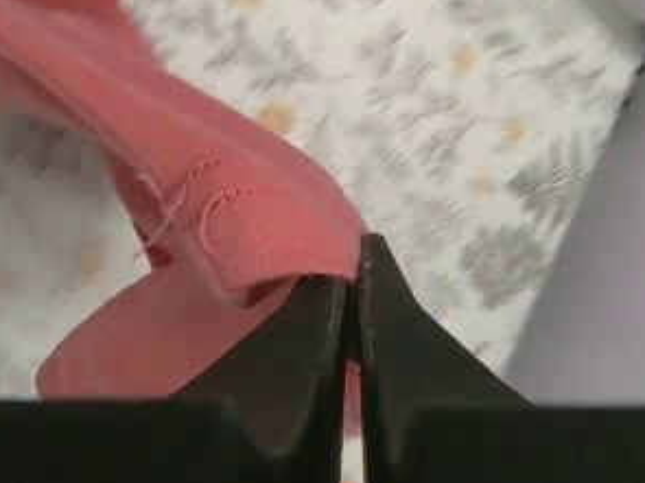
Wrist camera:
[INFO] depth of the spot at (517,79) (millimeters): 533
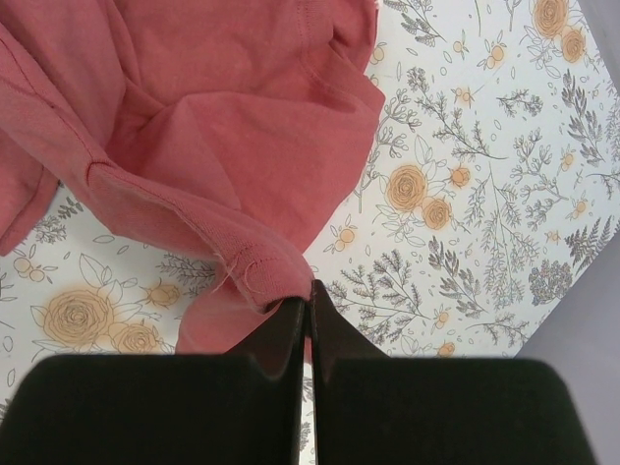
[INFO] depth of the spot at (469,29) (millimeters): 313
